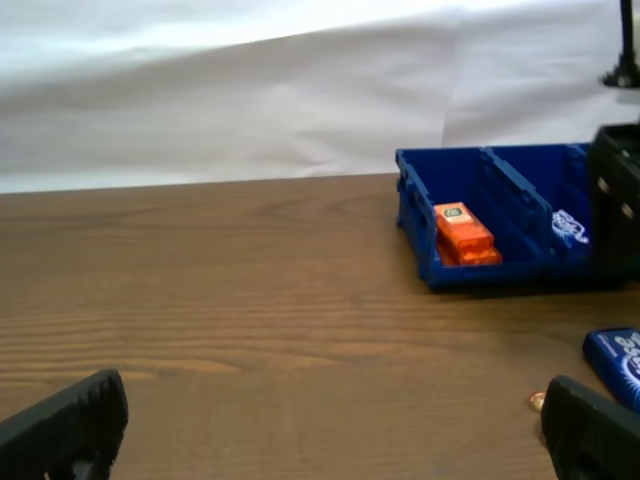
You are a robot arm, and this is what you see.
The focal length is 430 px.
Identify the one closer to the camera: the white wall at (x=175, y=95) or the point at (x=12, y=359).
point at (x=12, y=359)

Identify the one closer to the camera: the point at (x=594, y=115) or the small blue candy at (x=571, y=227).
small blue candy at (x=571, y=227)

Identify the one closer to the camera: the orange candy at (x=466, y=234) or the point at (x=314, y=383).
point at (x=314, y=383)

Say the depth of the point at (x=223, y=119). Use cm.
57.7

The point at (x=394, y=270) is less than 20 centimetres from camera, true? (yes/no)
No

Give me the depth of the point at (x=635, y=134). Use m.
0.228

